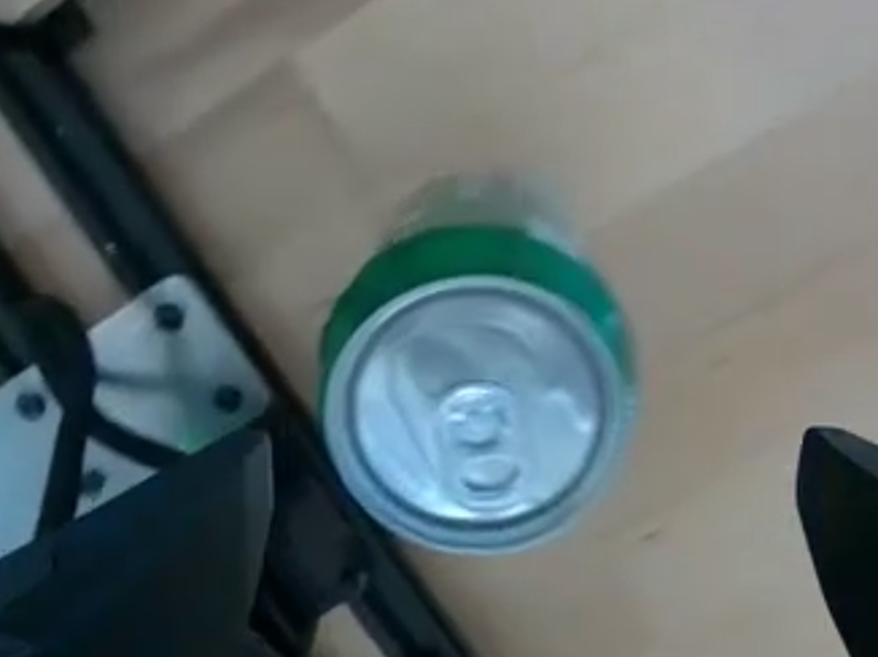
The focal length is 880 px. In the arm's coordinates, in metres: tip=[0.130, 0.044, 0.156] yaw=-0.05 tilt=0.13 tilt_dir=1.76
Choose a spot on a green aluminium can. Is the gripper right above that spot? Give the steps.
Green aluminium can: at (475, 332)
Going straight down, the gripper lands at: (510, 359)
Offset right in the image ≈ -0.006 m
Offset up in the image ≈ 0.005 m
Image right, in the arm's axes = (cos(yaw), sin(yaw)) = (cos(-0.05), sin(-0.05)) = (0.999, -0.050)
Image up, in the arm's axes = (-sin(yaw), cos(yaw)) = (0.050, 0.999)
Move = offset right × image right + offset up × image up = -0.006 × (0.999, -0.050) + 0.005 × (0.050, 0.999) = (-0.006, 0.005) m
Goal = tip + move = (0.130, 0.044) + (-0.006, 0.005) = (0.124, 0.049) m
Length of the move = √((-0.006)² + 0.005²) = 0.008 m
Lined up (within 0.02 m)? 0.008 < 0.02, so yes
